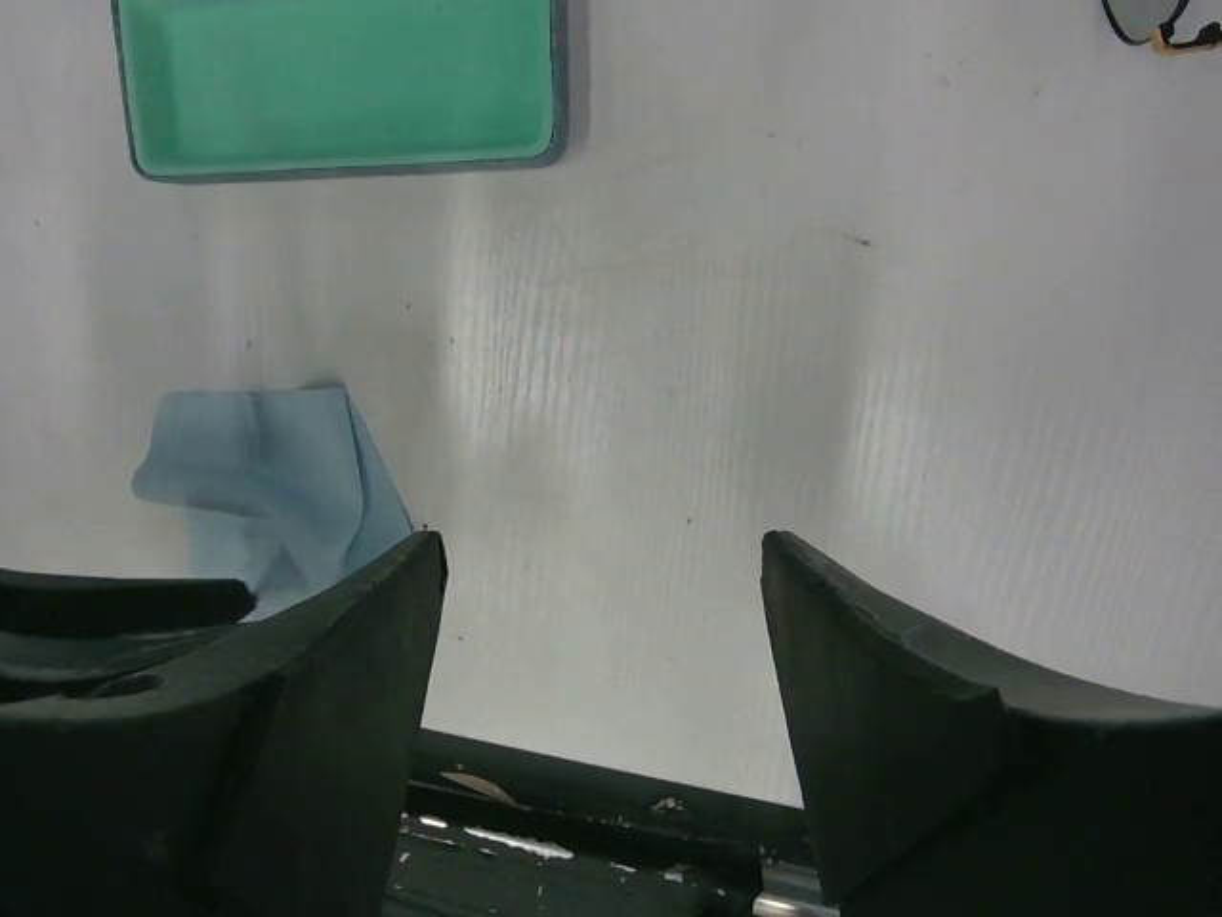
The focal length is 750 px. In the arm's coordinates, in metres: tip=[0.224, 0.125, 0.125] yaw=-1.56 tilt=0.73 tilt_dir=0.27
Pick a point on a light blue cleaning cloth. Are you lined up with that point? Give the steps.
Light blue cleaning cloth: pixel (277, 476)
Going straight down, the gripper lands at: (680, 448)
Offset right in the image ≈ -0.162 m
Offset up in the image ≈ -0.018 m
Image right, in the arm's axes = (cos(yaw), sin(yaw)) = (cos(-1.56), sin(-1.56)) = (0.011, -1.000)
Image up, in the arm's axes = (-sin(yaw), cos(yaw)) = (1.000, 0.011)
Move = offset right * image right + offset up * image up = -0.162 * (0.011, -1.000) + (-0.018) * (1.000, 0.011) = (-0.020, 0.162) m
Target = tip + move = (0.224, 0.125) + (-0.020, 0.162) = (0.204, 0.287) m
Distance to move = sqrt((-0.020)^2 + 0.162^2) = 0.163 m
Lined up (within 0.02 m)? 0.163 >= 0.02, so no
